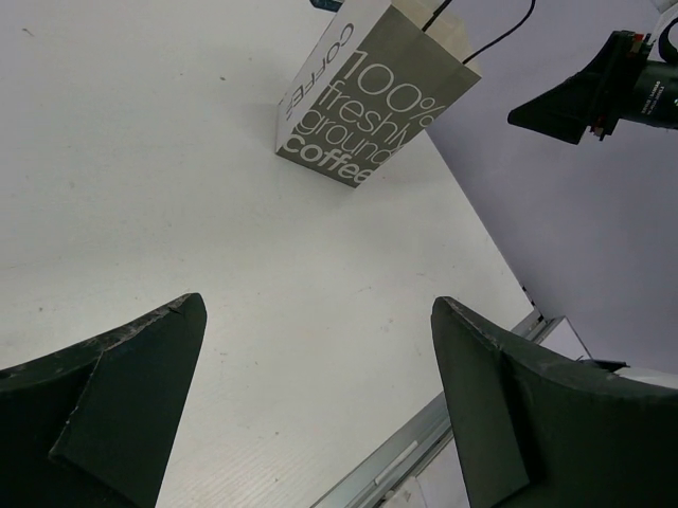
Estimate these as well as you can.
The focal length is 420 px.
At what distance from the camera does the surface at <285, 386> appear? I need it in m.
In this image, the depth of the surface at <285, 386> is roughly 0.402 m.
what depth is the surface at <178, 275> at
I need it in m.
The camera sees the surface at <178, 275> at a depth of 0.389 m.
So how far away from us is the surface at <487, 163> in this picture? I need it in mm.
Measured from the camera, the surface at <487, 163> is 777 mm away.
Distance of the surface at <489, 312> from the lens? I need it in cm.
The camera sees the surface at <489, 312> at a depth of 64.5 cm.
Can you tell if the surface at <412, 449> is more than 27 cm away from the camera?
yes
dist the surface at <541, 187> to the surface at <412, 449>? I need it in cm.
The segment joining the surface at <541, 187> and the surface at <412, 449> has a length of 51.2 cm.
